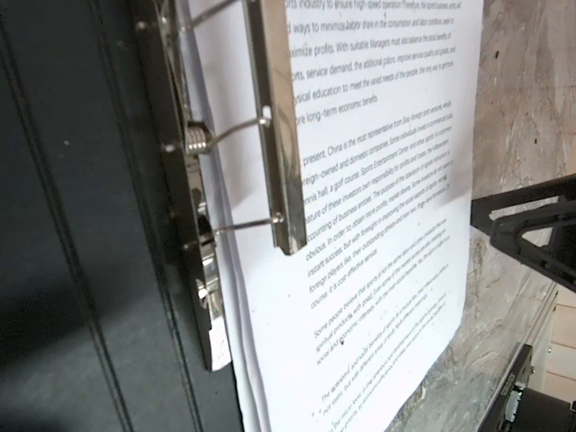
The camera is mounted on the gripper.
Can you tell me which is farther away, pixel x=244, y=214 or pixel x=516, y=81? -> pixel x=516, y=81
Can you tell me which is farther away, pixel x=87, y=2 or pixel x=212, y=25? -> pixel x=212, y=25
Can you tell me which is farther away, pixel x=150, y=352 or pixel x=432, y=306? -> pixel x=432, y=306
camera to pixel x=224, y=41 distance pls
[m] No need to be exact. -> 0.11
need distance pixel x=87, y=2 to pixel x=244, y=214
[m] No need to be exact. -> 0.06
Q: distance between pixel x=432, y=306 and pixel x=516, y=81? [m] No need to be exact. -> 0.20
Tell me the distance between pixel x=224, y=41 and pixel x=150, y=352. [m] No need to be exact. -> 0.08
